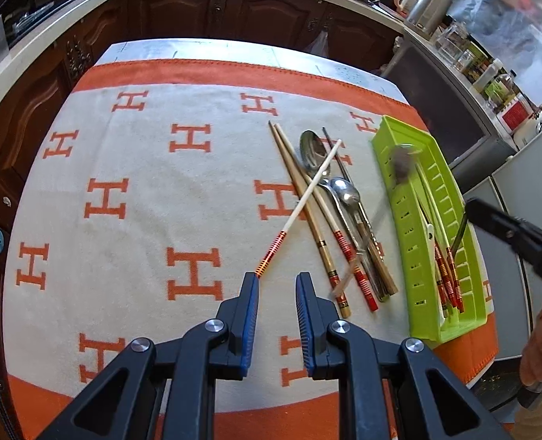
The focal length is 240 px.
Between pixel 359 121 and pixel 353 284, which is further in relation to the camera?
pixel 359 121

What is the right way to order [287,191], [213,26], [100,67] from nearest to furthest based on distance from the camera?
[287,191] < [100,67] < [213,26]

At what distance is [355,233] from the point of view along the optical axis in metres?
0.249

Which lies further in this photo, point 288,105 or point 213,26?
point 213,26

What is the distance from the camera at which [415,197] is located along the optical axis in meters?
0.236

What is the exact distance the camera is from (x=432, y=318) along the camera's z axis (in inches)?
7.39

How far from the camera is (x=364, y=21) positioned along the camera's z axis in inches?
26.65

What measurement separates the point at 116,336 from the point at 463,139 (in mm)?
920

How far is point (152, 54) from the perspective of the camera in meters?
0.314

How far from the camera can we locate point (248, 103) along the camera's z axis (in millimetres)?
297

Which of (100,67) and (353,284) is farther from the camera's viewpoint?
(100,67)

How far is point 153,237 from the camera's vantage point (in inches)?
7.68

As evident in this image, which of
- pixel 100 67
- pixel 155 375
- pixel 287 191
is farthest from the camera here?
pixel 100 67

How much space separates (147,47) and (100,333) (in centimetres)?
46.1

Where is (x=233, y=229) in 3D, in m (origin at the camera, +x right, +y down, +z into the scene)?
(-0.034, 0.008, 0.218)

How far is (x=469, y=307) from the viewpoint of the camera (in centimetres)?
22.4

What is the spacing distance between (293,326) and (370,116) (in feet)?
1.158

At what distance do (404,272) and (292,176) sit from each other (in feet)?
0.557

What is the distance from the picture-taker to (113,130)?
229 millimetres

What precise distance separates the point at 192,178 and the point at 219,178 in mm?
27

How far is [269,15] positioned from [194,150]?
31.40 inches

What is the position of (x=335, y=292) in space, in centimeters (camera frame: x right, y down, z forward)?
(6.0, 6.8, 21.4)

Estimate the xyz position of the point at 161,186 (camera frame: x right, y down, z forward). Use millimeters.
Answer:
(-106, -33, 217)
